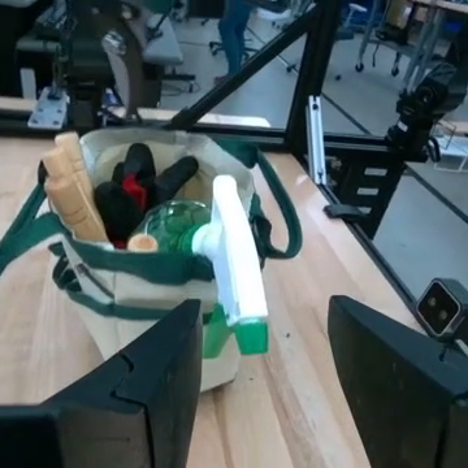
How far must you still advance to be level with the spray bottle at [226, 260] (centimetres)? Number only. 8.4
Is the wooden handle at [74, 193] to the gripper's left or to its right? left
In this wrist-cam shot, is the bag at [151, 265] on the left or the right side of the fingers? left
How far laterally do the gripper fingers have to travel to be aligned with the spray bottle at [226, 260] (centimetres)? Number only. Use signs: + is right. -0.9
How far is the bag at [151, 265] beyond where the jaws currently end, along the gripper axis (centimetres)? Number only. 11.1
How far forward must the end effector still travel before its fingertips come level with the wooden handle at [74, 193] (centimetres)? Number only. 13.1
